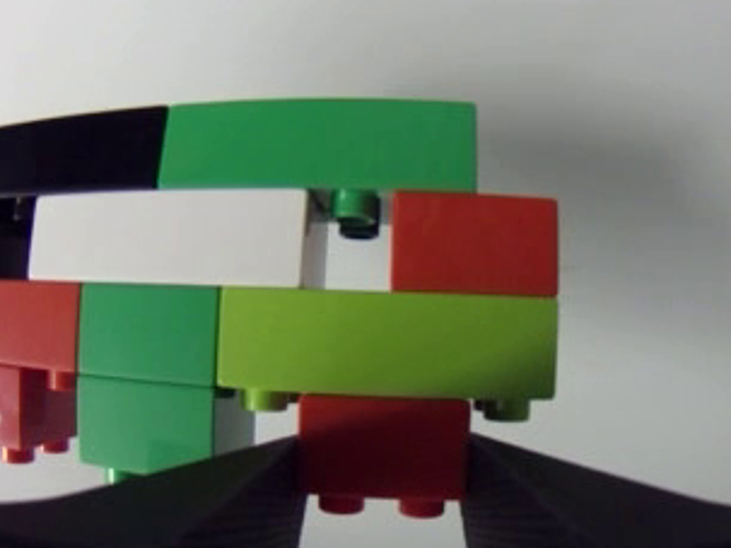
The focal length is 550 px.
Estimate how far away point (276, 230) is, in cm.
10.3
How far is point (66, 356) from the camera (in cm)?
10.1
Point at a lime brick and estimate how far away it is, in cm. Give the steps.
Location: (372, 344)
Edge pixels: (220, 339), (556, 349)
Apparent size = sqrt((556 - 220)**2 + (349 - 339)**2) = 336 px
True size ~ 6.3 cm
Distance = focal length * true size / apparent size = 550 * 6.3 / 336 = 10.3 cm
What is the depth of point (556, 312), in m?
0.099
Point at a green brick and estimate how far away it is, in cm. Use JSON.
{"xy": [288, 141], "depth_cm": 10.4}
